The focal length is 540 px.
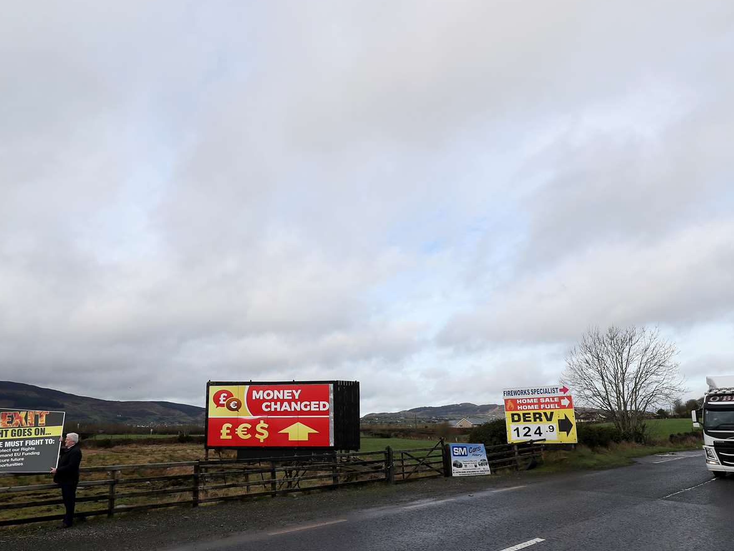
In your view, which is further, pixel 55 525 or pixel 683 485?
pixel 683 485

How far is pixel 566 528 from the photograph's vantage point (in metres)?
10.6

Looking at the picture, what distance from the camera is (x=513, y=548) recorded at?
8.86m

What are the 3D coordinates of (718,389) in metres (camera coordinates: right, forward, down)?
(12.93, 20.77, 4.28)

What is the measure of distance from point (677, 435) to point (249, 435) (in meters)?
46.3

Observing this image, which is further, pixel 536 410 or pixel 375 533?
pixel 536 410

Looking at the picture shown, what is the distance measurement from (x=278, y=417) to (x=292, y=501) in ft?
27.2

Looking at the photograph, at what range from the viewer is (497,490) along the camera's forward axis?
17283 millimetres

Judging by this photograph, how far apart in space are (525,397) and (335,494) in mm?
13632

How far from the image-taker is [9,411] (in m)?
16.9

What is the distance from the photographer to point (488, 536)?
32.1 feet

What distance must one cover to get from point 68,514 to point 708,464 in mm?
20433

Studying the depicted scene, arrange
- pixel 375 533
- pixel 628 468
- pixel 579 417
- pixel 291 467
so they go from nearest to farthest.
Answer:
pixel 375 533 < pixel 291 467 < pixel 628 468 < pixel 579 417

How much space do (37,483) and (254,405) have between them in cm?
1551

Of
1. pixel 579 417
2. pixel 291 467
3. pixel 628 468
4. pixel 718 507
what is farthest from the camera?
pixel 579 417

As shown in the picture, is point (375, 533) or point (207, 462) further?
point (207, 462)

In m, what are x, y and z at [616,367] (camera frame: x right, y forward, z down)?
(22.78, 51.05, 8.62)

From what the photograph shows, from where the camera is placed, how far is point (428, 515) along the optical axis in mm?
12227

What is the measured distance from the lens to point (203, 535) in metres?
10.3

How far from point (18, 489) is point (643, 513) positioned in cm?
1386

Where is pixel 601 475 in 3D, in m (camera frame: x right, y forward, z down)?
(9.13, 21.54, 7.90)

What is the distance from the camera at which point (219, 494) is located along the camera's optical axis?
2288cm

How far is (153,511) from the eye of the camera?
13227 millimetres
